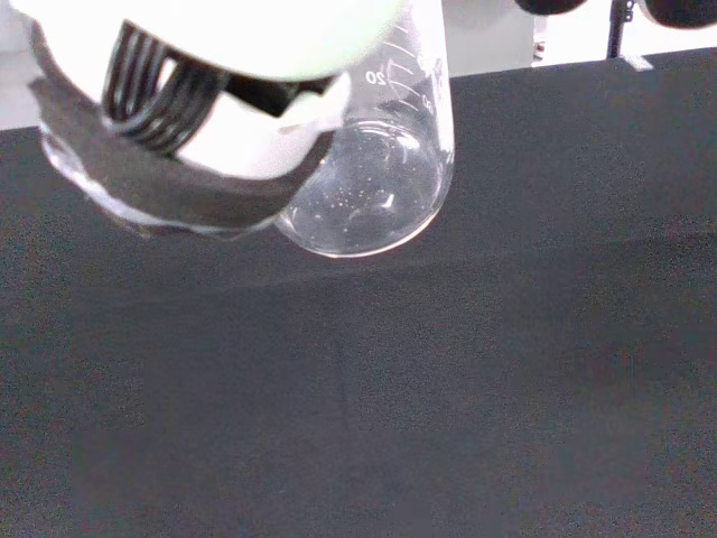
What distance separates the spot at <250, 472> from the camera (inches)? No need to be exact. ~15 inches
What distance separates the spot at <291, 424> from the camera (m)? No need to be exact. ~0.40 metres
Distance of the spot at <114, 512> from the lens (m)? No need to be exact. ~0.37 metres
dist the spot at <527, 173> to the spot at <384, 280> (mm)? ~184 millimetres
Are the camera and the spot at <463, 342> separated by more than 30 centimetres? yes
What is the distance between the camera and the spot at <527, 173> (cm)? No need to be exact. ~59 centimetres
